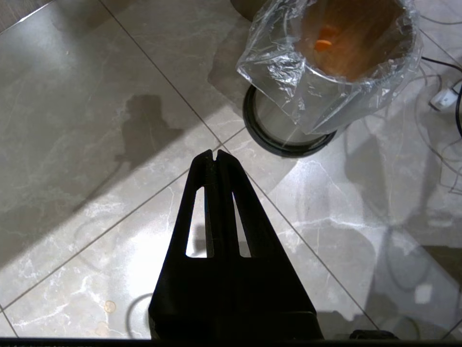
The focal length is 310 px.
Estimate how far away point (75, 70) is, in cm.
80.6
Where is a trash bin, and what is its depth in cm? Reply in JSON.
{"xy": [319, 40], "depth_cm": 62.2}
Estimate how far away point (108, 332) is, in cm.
64.5
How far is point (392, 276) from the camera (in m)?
0.667
